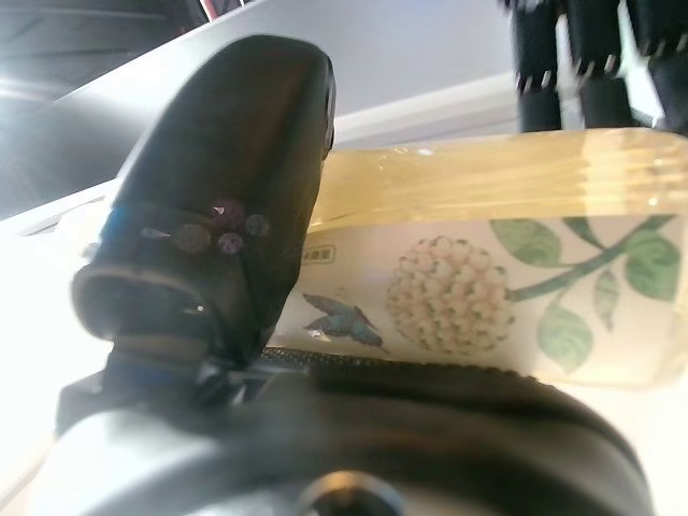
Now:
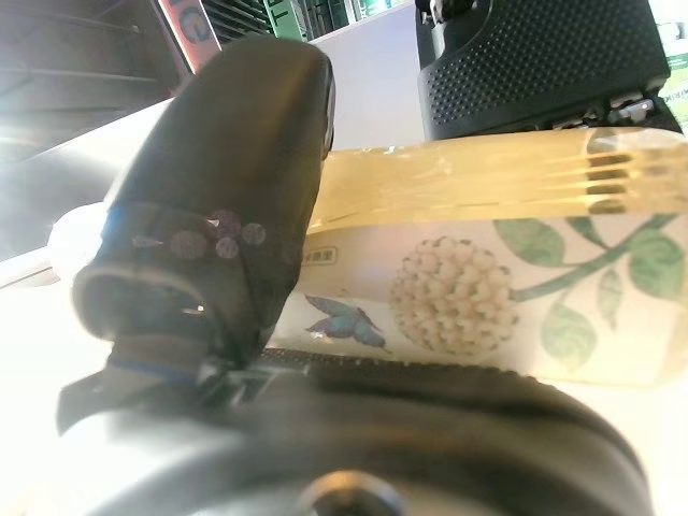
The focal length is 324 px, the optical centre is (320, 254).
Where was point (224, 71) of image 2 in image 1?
on the gripper
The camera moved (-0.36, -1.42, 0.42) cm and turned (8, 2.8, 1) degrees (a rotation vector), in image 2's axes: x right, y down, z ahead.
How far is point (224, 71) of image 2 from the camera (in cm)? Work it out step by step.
Match in image 1: it moves with the camera, so can't triangulate
Depth ≈ 5.8 cm
